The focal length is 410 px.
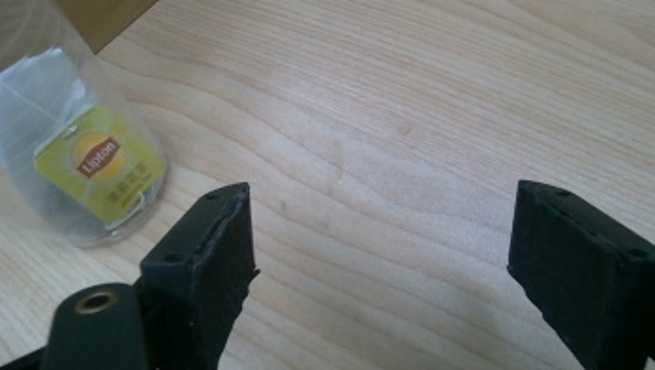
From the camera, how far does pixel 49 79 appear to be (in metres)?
0.124

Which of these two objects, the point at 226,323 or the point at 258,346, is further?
the point at 258,346

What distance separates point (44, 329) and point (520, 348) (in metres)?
0.146

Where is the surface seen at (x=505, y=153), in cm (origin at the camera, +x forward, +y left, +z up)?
(13.9, -6.2, 1.1)

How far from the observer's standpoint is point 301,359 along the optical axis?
11.8 cm

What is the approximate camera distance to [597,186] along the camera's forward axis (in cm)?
12.8

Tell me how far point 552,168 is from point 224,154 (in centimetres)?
11.7

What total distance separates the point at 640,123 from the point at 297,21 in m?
0.142

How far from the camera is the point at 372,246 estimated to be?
5.13 inches

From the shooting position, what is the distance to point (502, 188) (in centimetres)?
13.3

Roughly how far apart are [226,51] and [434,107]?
9.5 cm

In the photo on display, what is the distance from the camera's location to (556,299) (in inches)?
3.06

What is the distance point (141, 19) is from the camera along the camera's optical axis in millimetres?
201

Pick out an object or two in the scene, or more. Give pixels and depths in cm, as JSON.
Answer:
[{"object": "Lipton tea bag", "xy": [100, 173], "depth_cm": 13.4}]

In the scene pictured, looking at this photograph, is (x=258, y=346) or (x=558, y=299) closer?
(x=558, y=299)

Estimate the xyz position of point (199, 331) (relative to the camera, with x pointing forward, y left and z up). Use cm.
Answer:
(6.7, 2.1, -2.4)

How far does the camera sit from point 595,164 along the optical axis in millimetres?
132

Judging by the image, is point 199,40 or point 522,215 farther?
point 199,40
